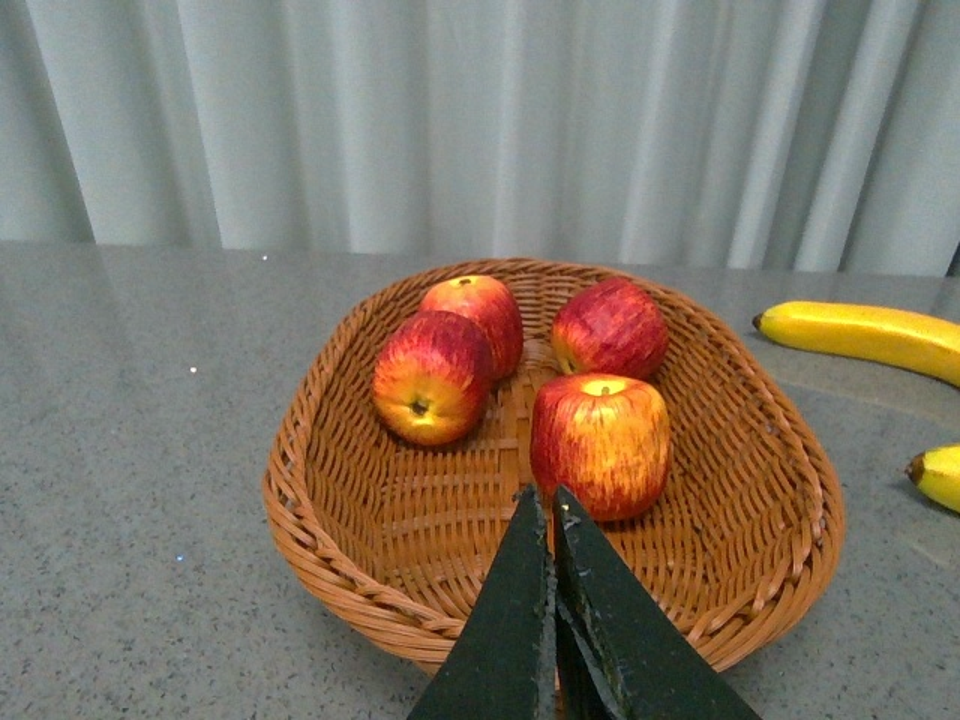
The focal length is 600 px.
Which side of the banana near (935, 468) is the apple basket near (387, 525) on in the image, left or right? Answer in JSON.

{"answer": "left"}

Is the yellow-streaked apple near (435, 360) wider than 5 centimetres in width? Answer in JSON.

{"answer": true}

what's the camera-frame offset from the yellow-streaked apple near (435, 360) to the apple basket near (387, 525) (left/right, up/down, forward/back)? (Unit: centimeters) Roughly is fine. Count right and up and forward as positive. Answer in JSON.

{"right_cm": -2, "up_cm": -8, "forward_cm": -2}

